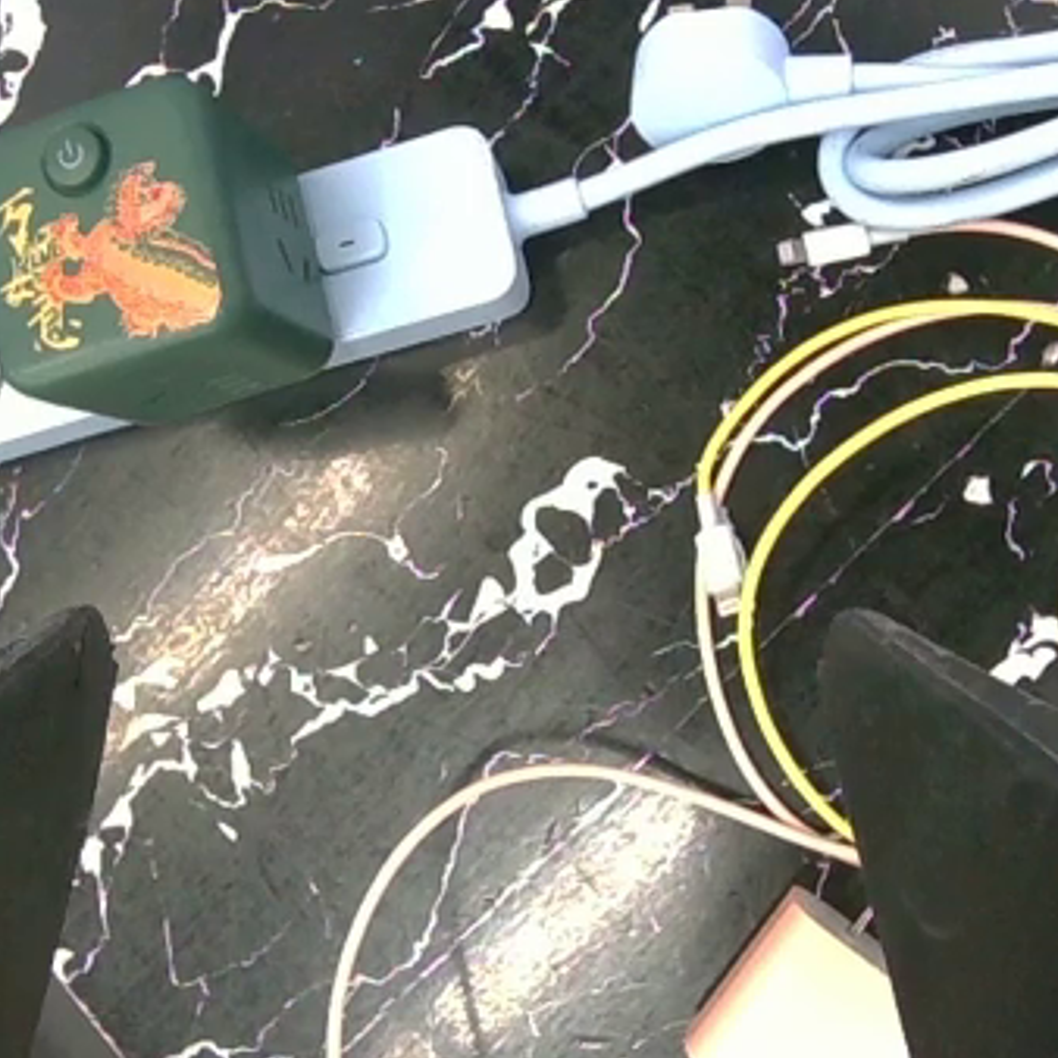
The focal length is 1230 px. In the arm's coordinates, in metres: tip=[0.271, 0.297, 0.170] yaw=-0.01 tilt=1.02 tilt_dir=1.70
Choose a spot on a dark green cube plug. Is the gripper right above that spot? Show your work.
Dark green cube plug: pixel (142, 242)
Spot straight below the gripper: (618, 635)
Error right in the picture ≈ -0.081 m
Error up in the picture ≈ 0.077 m
Picture right, in the arm's axes = (cos(yaw), sin(yaw)) = (cos(-0.01), sin(-0.01)) = (1.000, -0.010)
Picture up, in the arm's axes = (-sin(yaw), cos(yaw)) = (0.010, 1.000)
Move = error right · picture right + error up · picture up = -0.081 · (1.000, -0.010) + 0.077 · (0.010, 1.000) = (-0.080, 0.078) m
New position = tip + move = (0.271, 0.297) + (-0.080, 0.078) = (0.191, 0.375) m
Distance to move = √((-0.080)² + 0.078²) = 0.112 m
Lined up (within 0.02 m)? 0.112 ≥ 0.02, so no
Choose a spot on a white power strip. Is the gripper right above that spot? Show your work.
White power strip: pixel (414, 242)
Spot straight below the gripper: (618, 635)
Error right in the picture ≈ -0.042 m
Error up in the picture ≈ 0.092 m
Picture right, in the arm's axes = (cos(yaw), sin(yaw)) = (cos(-0.01), sin(-0.01)) = (1.000, -0.010)
Picture up, in the arm's axes = (-sin(yaw), cos(yaw)) = (0.010, 1.000)
Move = error right · picture right + error up · picture up = -0.042 · (1.000, -0.010) + 0.092 · (0.010, 1.000) = (-0.041, 0.092) m
New position = tip + move = (0.271, 0.297) + (-0.041, 0.092) = (0.230, 0.389) m
Distance to move = √((-0.041)² + 0.092²) = 0.101 m
Lined up (within 0.02 m)? 0.101 ≥ 0.02, so no
